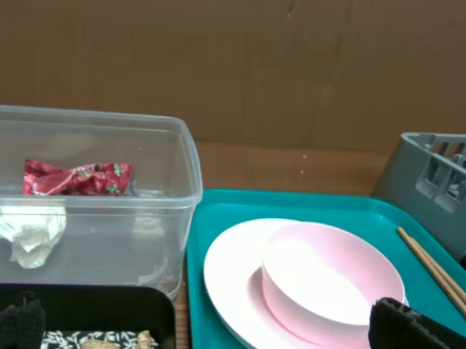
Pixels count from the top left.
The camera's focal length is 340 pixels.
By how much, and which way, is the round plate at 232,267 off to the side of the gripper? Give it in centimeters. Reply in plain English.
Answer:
Around 2.3 cm to the right.
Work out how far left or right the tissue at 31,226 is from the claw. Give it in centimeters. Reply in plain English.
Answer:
12.6 cm to the left, roughly.
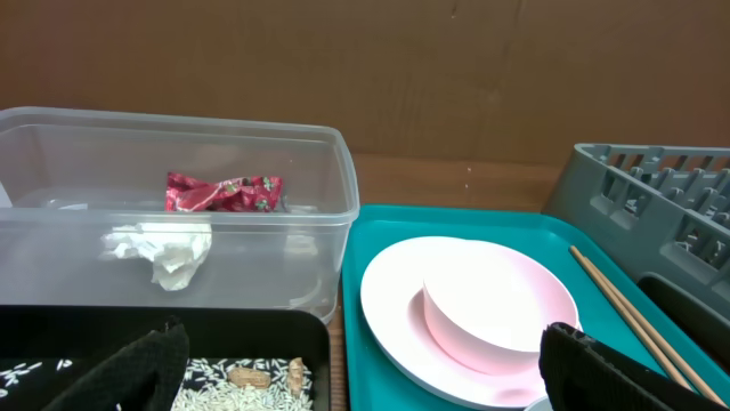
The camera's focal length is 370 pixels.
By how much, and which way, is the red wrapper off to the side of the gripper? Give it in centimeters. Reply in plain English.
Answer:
Around 12.2 cm to the left.
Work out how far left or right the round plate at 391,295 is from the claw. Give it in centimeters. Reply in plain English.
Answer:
2.3 cm to the right, roughly.
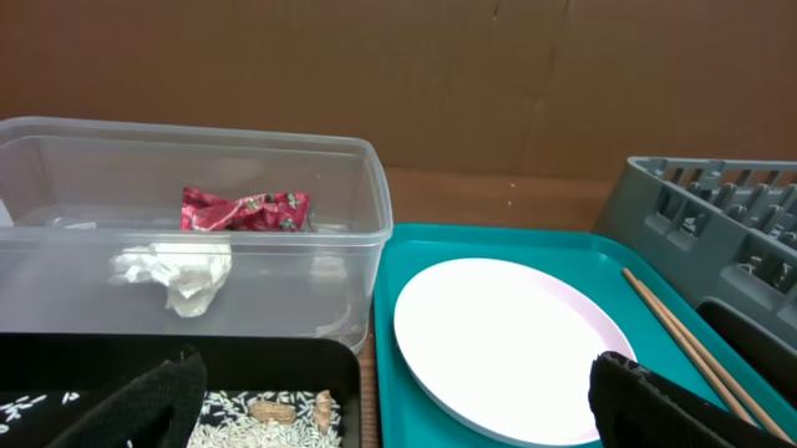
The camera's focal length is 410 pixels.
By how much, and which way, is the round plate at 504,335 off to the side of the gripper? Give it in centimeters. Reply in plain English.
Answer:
Around 8.7 cm to the right.
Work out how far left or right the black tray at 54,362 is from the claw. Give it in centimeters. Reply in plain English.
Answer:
20.5 cm to the left, roughly.
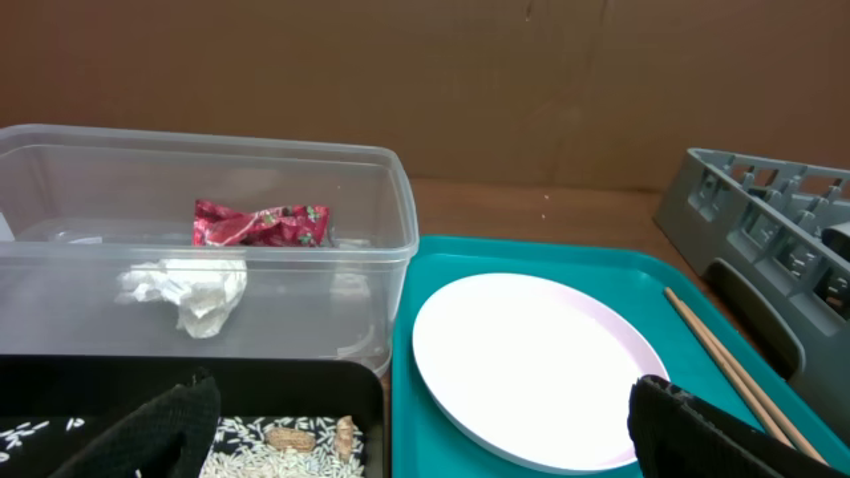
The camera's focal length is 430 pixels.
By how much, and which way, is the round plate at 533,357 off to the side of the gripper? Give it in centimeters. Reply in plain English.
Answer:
Around 8.3 cm to the right.
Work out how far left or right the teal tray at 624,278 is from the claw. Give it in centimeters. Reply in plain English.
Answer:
21.2 cm to the right, roughly.
